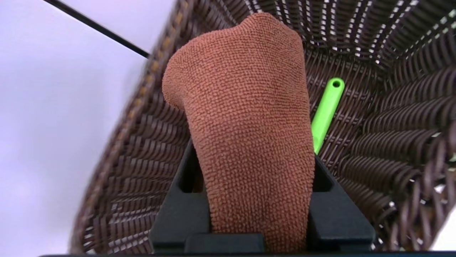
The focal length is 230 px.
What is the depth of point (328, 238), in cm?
6.7
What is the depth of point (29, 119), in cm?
13.6
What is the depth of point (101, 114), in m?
0.172
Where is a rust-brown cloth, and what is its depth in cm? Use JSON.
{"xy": [242, 107], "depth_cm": 7.1}
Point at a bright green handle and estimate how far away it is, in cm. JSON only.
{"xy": [326, 110], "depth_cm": 20.1}
